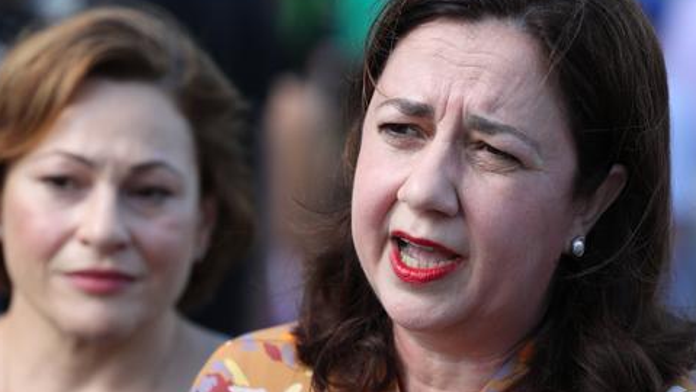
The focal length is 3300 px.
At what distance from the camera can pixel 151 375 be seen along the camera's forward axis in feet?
24.1

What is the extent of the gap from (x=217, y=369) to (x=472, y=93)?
101 centimetres

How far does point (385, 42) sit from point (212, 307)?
18.3ft

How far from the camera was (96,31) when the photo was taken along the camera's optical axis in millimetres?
7388

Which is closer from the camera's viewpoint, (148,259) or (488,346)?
(488,346)

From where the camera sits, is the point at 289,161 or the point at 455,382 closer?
the point at 455,382

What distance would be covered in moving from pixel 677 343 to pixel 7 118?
6.92 ft

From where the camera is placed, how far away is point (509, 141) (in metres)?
5.30

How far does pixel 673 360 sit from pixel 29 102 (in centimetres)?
212

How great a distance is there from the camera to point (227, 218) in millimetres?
7762

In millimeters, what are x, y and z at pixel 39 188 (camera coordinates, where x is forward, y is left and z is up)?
(7187, 670, 17)

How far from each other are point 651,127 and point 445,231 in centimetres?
50

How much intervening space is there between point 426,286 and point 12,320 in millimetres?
2390

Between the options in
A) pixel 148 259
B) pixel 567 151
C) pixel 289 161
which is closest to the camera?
pixel 567 151

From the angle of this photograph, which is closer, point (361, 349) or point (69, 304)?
point (361, 349)

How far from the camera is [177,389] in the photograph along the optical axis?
7.32 meters

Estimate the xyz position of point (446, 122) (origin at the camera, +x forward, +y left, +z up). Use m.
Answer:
(5.35, -0.16, 0.12)

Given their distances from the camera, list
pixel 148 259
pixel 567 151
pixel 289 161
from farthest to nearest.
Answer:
1. pixel 289 161
2. pixel 148 259
3. pixel 567 151

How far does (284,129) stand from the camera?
16279mm

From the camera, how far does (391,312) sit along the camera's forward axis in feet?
17.9

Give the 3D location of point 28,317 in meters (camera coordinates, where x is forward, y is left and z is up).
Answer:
(7.47, 0.72, -0.27)

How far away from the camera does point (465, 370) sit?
5670 millimetres

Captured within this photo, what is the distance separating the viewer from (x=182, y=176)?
285 inches
